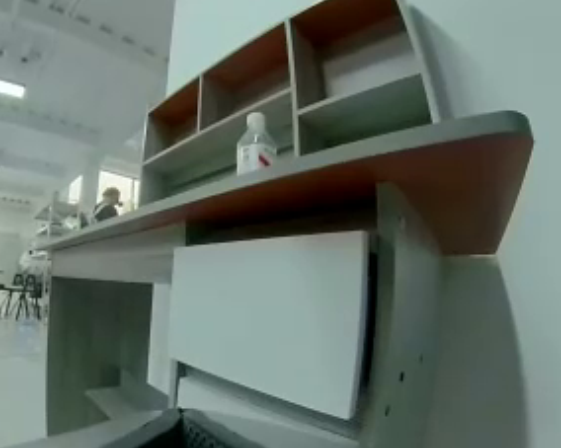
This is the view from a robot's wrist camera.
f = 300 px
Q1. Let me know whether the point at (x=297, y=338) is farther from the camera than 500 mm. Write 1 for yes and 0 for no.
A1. 0

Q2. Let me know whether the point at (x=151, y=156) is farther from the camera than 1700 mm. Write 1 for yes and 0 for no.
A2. 0

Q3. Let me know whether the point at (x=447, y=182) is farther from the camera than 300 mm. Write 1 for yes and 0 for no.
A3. 0

